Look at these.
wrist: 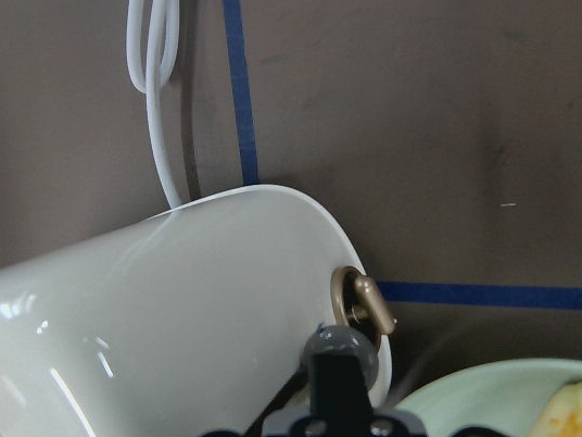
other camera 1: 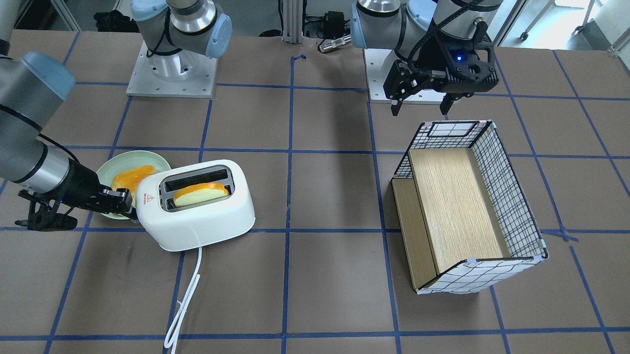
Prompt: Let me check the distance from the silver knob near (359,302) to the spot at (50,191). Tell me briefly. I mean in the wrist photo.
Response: Best guess: 226 mm.

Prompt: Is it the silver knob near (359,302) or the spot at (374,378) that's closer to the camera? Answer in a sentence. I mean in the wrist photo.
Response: I'd say the spot at (374,378).

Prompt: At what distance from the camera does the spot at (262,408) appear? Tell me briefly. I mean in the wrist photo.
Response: Close to 152 mm.

